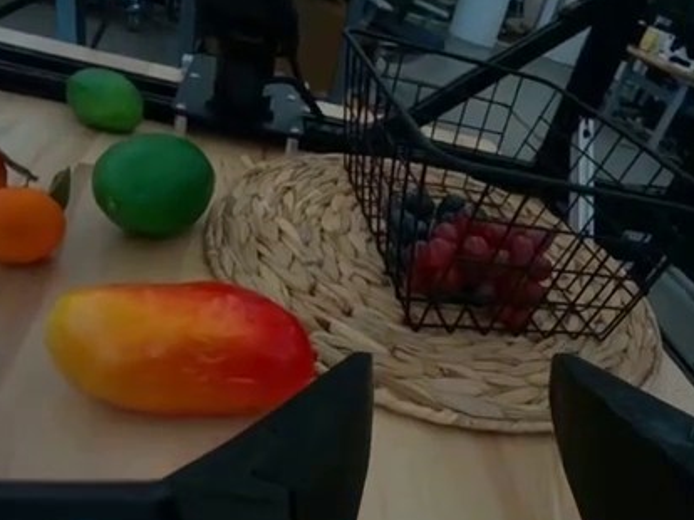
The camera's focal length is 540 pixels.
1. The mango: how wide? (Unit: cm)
6.2
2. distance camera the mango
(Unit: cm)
23.5
